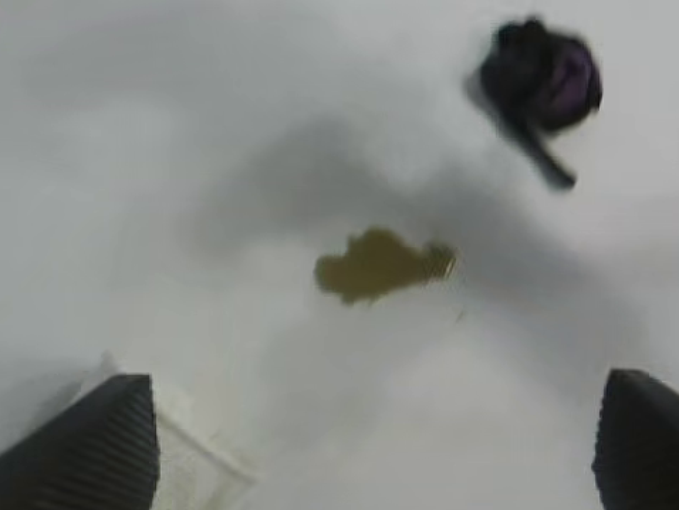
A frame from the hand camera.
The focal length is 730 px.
> Is point x=124, y=287 at less than 94 centimetres from the camera? Format: JSON
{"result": true}
> Is point x=392, y=297 at less than 80 centimetres from the camera? Format: JSON
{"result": true}
> Is point x=553, y=115 at less than 20 centimetres from the camera? Format: JSON
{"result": false}
